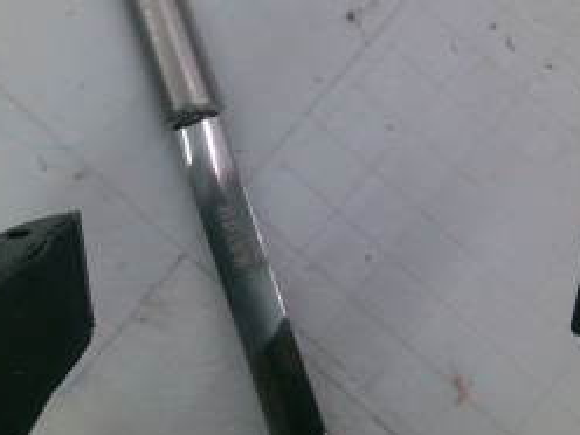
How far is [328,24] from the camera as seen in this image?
18.7 cm

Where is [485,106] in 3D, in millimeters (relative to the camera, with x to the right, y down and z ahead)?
(71, -40, 185)

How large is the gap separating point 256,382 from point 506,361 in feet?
0.284

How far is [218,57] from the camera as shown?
186 millimetres

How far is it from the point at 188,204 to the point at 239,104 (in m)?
0.041

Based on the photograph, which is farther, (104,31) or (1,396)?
(104,31)

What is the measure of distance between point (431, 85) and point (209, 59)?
0.082m

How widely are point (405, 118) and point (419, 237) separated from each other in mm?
43

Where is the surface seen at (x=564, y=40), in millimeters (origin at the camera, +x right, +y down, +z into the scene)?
(102, -65, 187)

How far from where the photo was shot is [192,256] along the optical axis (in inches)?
7.05

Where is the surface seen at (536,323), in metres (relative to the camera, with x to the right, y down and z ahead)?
(0.086, 0.037, 0.178)

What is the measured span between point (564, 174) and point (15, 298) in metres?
0.179

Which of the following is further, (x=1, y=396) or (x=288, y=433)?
(x=288, y=433)

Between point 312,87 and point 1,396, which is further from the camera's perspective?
point 312,87

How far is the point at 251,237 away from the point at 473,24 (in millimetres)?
114

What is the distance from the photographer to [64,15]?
0.187 metres

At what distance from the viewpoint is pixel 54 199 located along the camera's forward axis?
181 millimetres

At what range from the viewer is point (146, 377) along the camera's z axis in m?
0.175

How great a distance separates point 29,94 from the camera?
18.4 centimetres

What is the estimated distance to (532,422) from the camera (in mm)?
175

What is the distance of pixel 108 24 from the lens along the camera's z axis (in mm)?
186
